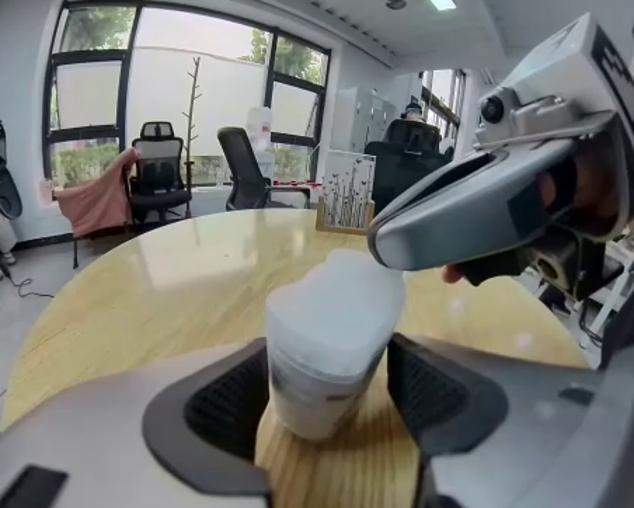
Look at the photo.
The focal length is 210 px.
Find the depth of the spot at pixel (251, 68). Around 2.07 meters
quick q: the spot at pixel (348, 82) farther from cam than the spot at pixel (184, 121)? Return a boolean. True
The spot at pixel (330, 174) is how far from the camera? Around 0.36 meters
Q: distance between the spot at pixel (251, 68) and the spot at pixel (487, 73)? Around 7.42 meters
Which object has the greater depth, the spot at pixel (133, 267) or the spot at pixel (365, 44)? The spot at pixel (365, 44)
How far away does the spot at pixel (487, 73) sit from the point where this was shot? Around 4.17 meters
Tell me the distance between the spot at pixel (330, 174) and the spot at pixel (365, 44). Around 3.72 meters
